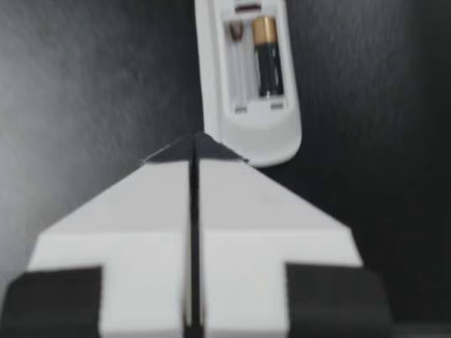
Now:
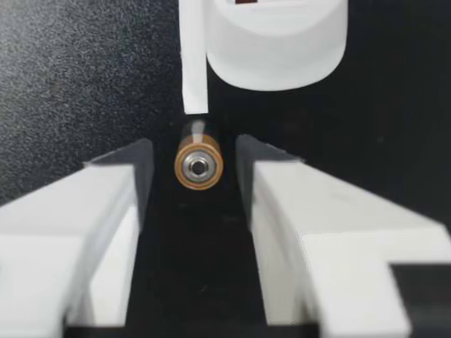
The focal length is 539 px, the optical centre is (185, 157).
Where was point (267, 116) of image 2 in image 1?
hidden
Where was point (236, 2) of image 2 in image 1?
[236, 113]
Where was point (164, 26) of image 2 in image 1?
[195, 134]
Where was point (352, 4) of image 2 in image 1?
[306, 119]
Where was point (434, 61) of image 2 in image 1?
[359, 150]
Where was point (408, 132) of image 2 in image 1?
[350, 194]
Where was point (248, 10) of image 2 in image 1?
[242, 116]
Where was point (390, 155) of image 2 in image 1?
[340, 209]
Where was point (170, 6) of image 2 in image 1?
[198, 123]
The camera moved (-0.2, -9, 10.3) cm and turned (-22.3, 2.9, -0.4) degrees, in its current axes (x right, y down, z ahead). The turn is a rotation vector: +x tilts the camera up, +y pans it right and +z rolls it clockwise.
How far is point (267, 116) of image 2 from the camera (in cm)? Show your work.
Same point in image 1: hidden, so can't triangulate
Estimated depth ≈ 19.7 cm
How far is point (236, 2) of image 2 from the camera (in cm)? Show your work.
Same point in image 1: (236, 113)
Lens distortion: small
Corrected for the turn = (236, 113) rotated by (22.3, -2.9, 0.4) degrees = (214, -116)
Disparity in y = -116 - 2 = -118 px
Pixels from centre = -116 - 157 = -273 px
Depth = (focal length × move down - pixels from centre × move ahead) / disparity = (539 × (-9) - (-273) × 10.3) / (-118) = (-4851 - (-2811.9)) / (-118) = -2039.1 / (-118) = 17.3 cm
